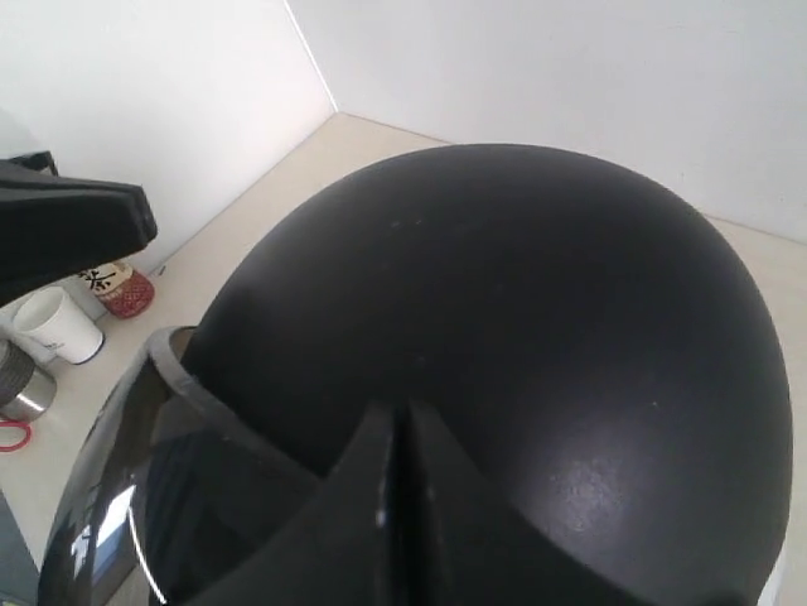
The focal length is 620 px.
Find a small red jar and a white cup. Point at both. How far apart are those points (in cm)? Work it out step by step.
Small red jar: at (121, 288), depth ≈ 86.5 cm
White cup: at (57, 326), depth ≈ 81.4 cm
Gap across the image ≈ 7.7 cm
Depth gap = 86.5 − 81.4 = 5.1 cm
Total distance = √(gap across the image² + depth gap²) = √(7.7² + 5.1²) = 9.2 cm
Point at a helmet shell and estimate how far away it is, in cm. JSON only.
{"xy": [530, 291], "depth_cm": 15.1}
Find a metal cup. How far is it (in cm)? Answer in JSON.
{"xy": [19, 380], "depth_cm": 79.8}
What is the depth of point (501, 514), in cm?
7.8
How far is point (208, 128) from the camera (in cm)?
93.5
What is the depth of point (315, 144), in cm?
105.4
